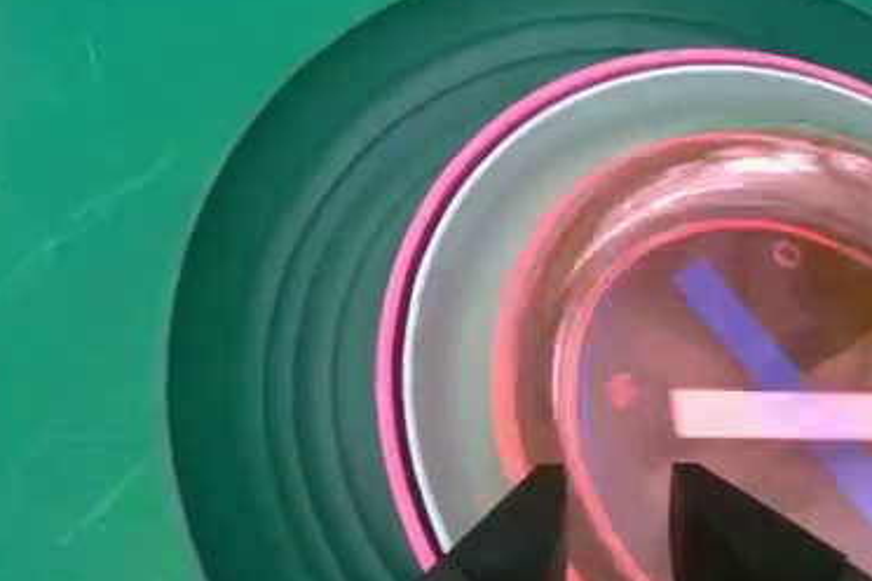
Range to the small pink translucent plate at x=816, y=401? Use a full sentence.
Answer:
From where the picture was taken, the small pink translucent plate at x=816, y=401 is about 19.4 centimeters away.
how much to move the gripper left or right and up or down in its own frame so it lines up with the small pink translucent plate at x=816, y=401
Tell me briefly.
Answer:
You'd move 5.9 centimeters right and 2.1 centimeters down.
